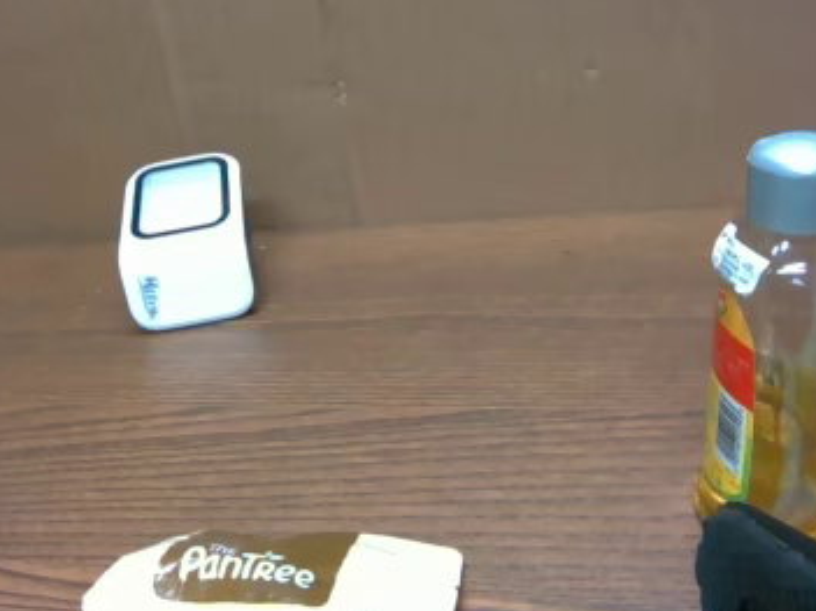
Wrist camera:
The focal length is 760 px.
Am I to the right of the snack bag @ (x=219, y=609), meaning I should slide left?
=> yes
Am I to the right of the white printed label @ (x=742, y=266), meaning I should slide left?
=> no
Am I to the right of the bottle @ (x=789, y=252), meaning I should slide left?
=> no
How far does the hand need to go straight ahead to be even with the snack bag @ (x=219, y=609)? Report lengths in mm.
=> 122
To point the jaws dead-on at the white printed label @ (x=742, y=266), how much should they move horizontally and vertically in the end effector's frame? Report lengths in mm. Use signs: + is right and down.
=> 133, 34
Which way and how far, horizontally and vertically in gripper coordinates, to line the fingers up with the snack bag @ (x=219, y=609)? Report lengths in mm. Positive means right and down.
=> -44, 155
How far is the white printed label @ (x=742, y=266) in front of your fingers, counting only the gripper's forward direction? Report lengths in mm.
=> 156
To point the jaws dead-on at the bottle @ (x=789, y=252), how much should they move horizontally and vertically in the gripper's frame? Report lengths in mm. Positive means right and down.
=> 144, 26
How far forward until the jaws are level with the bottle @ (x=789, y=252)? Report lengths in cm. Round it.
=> 15
